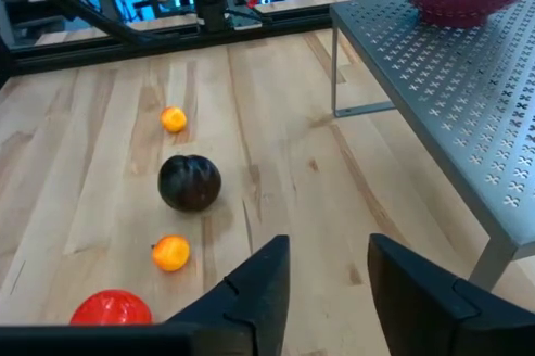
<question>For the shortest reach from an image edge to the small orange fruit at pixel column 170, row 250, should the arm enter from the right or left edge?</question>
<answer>left</answer>
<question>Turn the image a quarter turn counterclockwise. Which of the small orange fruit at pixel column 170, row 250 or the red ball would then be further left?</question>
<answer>the small orange fruit</answer>
